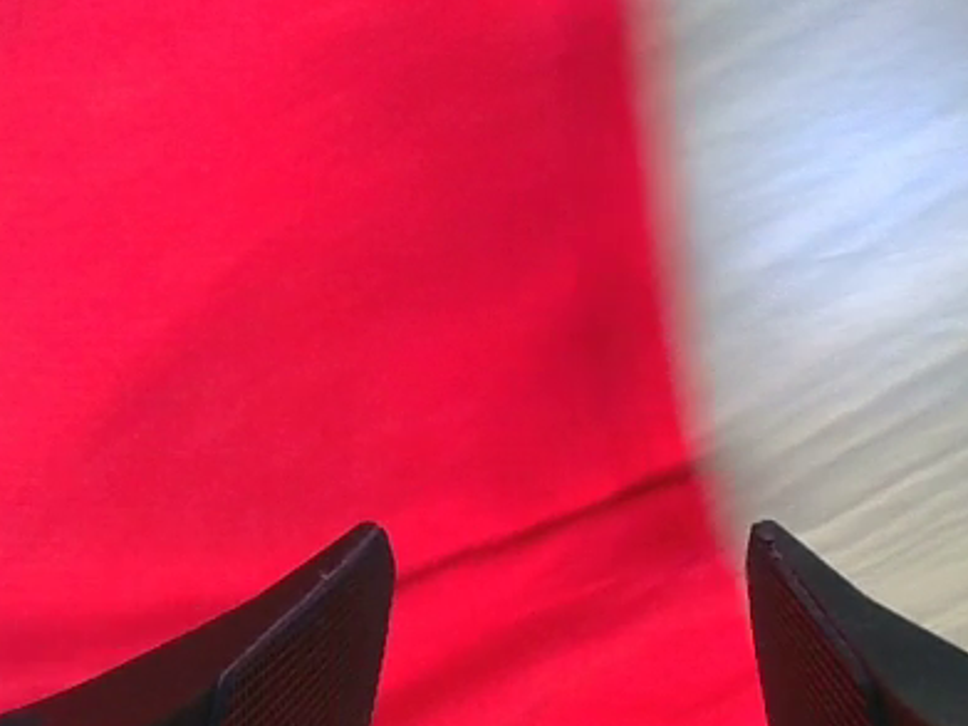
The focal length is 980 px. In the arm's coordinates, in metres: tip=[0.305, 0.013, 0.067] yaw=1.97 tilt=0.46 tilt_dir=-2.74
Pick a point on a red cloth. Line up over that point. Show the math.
Red cloth: pixel (226, 194)
Spot straight below the gripper: (573, 405)
Offset right in the picture: about -0.063 m
Offset up in the picture: about 0.045 m
Picture right, in the arm's axes = (cos(yaw), sin(yaw)) = (cos(1.97), sin(1.97)) = (-0.389, 0.921)
Picture up, in the arm's axes = (-sin(yaw), cos(yaw)) = (-0.921, -0.389)
Move = offset right * picture right + offset up * picture up = -0.063 * (-0.389, 0.921) + 0.045 * (-0.921, -0.389) = (-0.017, -0.076) m
Goal = tip + move = (0.305, 0.013) + (-0.017, -0.076) = (0.288, -0.063) m
Distance to move = sqrt((-0.017)^2 + (-0.076)^2) = 0.078 m
Lined up already (within 0.02 m)? 0.078 >= 0.02, so no
